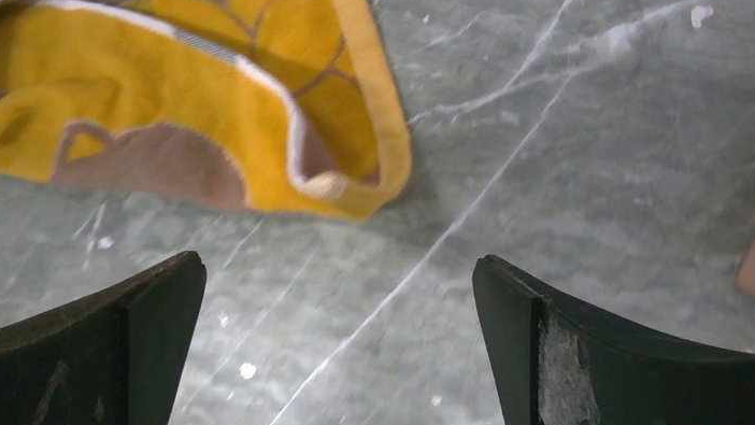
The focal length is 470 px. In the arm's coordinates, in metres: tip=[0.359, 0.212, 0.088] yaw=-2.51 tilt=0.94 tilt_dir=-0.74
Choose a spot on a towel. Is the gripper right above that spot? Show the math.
Towel: at (171, 73)
Spot straight below the gripper: (387, 252)
Error right in the picture ~ -0.115 m
Error up in the picture ~ 0.094 m
Picture right, in the arm's axes = (cos(yaw), sin(yaw)) = (cos(-2.51), sin(-2.51)) = (-0.807, -0.590)
Picture up, in the arm's axes = (-sin(yaw), cos(yaw)) = (0.590, -0.807)
Move = error right * picture right + error up * picture up = -0.115 * (-0.807, -0.590) + 0.094 * (0.590, -0.807) = (0.148, -0.008) m
New position = tip + move = (0.359, 0.212) + (0.148, -0.008) = (0.507, 0.204) m
Distance to move = sqrt(0.148**2 + (-0.008)**2) = 0.148 m
Lined up (within 0.02 m)? 0.148 >= 0.02, so no
